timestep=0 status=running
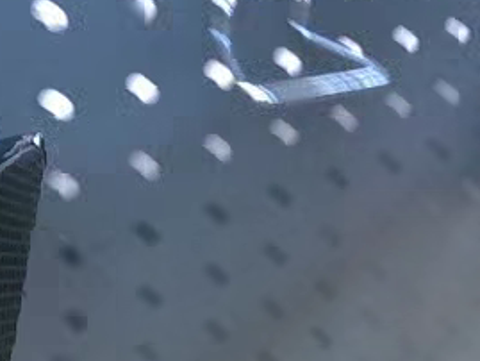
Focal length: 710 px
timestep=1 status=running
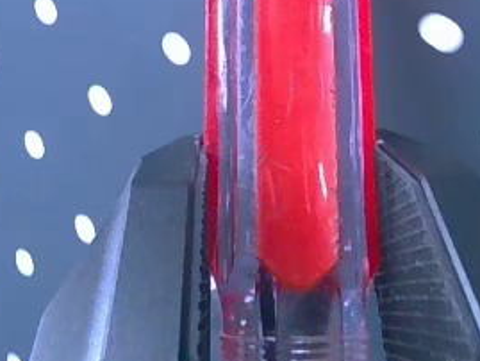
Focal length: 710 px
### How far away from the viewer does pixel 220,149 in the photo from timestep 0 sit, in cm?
about 20 cm

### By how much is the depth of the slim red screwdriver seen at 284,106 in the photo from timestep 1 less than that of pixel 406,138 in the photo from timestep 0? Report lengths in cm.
15 cm

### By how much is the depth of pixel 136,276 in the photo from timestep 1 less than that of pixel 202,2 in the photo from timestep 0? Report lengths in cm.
10 cm

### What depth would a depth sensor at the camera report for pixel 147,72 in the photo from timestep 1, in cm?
about 15 cm

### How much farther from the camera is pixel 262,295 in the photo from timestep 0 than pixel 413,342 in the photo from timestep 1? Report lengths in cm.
16 cm

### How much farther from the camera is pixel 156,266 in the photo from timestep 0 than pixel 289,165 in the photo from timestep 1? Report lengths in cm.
13 cm

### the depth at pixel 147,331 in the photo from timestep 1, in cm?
about 6 cm

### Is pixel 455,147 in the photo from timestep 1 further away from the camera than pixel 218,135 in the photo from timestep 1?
yep

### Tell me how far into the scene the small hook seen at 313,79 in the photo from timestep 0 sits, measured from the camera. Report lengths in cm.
about 20 cm

